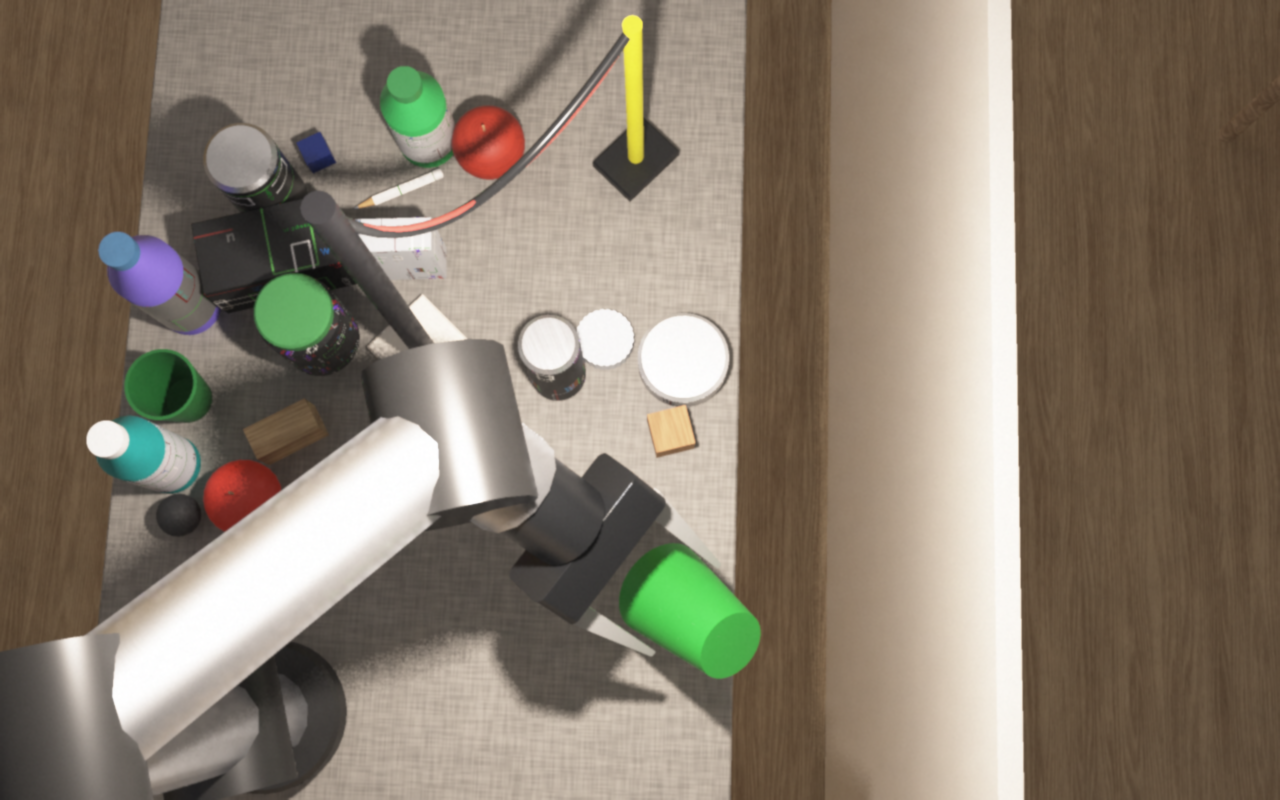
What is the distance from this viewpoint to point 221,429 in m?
1.300

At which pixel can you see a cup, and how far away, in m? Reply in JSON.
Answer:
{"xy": [688, 611], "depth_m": 1.114}

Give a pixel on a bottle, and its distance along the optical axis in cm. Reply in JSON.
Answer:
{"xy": [145, 454], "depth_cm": 117.0}

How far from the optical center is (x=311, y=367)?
4.143 ft

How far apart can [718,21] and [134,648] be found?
0.872 m

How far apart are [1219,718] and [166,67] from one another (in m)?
1.781

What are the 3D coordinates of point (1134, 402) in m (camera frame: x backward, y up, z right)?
(-2.228, -0.004, 0.804)

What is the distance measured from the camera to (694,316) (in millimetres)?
1282

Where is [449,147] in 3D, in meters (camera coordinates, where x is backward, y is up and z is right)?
(-1.325, 0.244, -0.184)

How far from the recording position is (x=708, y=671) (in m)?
1.110

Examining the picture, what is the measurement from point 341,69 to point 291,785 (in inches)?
27.02

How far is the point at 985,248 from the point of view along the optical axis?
3.878 ft

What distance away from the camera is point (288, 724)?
1.154m

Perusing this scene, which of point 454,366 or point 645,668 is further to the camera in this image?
point 645,668

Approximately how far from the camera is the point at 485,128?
128.3 centimetres

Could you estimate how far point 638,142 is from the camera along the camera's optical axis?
4.184 ft

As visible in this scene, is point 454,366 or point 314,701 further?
point 314,701

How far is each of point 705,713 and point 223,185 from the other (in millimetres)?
642

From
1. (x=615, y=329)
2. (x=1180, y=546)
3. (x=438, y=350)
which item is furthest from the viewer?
(x=1180, y=546)
